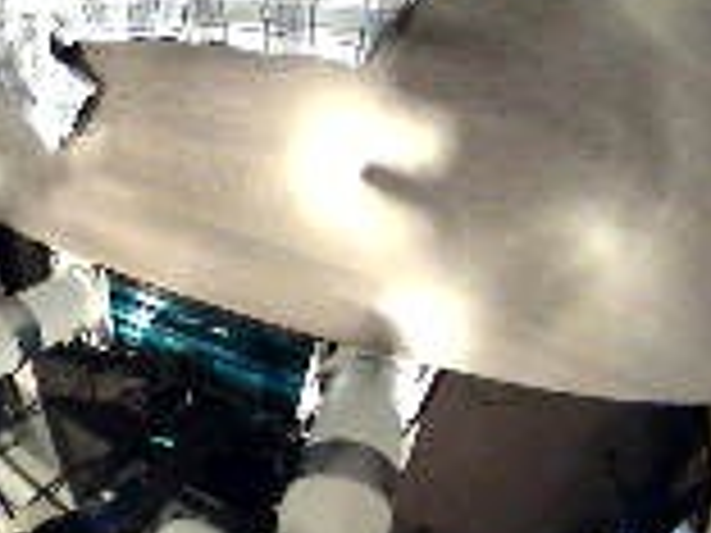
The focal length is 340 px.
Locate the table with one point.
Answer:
[535, 175]

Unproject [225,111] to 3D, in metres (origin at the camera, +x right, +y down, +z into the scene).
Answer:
(-0.096, -0.127, 0.250)

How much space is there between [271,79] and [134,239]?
210mm

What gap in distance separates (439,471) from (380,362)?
48.71 inches

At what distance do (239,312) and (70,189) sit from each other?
0.797ft

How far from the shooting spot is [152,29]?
20.4 centimetres

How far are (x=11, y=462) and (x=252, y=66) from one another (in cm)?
452.5

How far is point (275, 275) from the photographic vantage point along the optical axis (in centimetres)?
29.7

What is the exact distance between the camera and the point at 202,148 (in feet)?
0.860

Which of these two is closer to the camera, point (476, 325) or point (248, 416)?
point (476, 325)

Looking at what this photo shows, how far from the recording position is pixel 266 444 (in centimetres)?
48.2

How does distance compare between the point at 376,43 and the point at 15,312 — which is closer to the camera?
the point at 376,43

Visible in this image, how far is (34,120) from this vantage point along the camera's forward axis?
24.1 cm

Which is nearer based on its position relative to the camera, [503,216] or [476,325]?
[503,216]

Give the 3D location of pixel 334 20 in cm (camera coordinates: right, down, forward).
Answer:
(0.0, -15.8, 20.0)

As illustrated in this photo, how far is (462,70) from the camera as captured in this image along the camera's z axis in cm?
22.9

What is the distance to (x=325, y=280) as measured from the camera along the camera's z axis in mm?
293

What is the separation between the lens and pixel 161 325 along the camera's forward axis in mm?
443
